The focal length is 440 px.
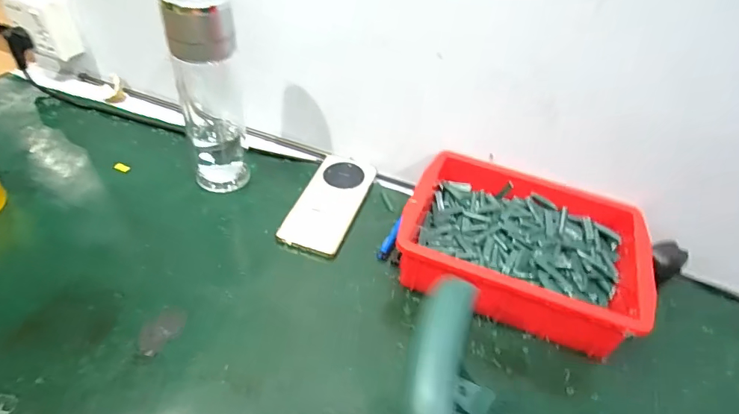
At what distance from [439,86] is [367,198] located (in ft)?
2.139

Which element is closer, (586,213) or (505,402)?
(505,402)

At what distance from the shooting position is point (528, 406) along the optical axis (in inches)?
16.02

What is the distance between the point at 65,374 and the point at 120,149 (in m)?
0.341

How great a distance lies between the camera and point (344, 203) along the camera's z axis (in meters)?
0.567

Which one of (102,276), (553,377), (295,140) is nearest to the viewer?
(553,377)

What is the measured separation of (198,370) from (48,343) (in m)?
0.142

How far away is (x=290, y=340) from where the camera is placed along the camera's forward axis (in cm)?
43.6

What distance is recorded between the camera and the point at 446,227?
0.537 meters

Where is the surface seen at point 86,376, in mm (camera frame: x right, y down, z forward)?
(-248, 149, 388)

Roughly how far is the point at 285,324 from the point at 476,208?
27.0cm

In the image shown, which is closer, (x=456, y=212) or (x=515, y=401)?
(x=515, y=401)

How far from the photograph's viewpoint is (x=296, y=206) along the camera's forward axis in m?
0.556

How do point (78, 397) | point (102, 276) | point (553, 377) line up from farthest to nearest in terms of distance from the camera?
point (102, 276) > point (553, 377) > point (78, 397)

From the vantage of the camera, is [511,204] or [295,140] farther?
[295,140]

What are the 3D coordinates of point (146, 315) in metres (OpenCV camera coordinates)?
(-0.221, 0.107, 0.437)

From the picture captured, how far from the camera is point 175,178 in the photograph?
59.0cm

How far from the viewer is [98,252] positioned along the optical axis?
492 mm

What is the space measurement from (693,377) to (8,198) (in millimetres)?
788

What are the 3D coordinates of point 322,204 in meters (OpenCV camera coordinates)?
(-0.059, -0.004, 0.559)

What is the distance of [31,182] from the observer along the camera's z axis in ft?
1.840

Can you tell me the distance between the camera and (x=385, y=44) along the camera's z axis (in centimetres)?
112.8

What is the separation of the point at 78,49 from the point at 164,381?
58.6 cm
